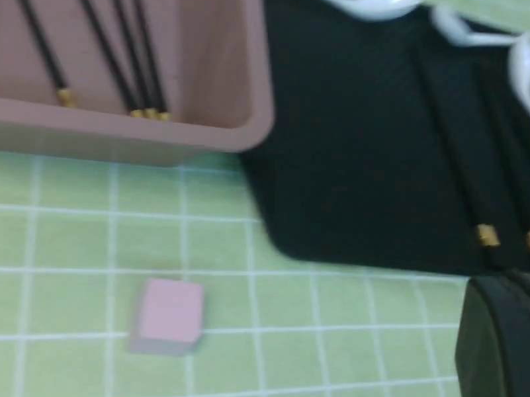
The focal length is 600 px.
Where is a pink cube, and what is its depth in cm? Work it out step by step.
Location: (169, 313)
Edges: (163, 354), (171, 280)
Span in the image = sqrt((171 - 163)^2 + (354 - 280)^2) = 74 px
Actual span ≈ 4.3 cm
Distance = focal length * actual span / span in the image = 600 * 4.3 / 74 = 34.9 cm
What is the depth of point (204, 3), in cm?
46.5
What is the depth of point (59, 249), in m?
0.364
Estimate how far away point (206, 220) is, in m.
0.421
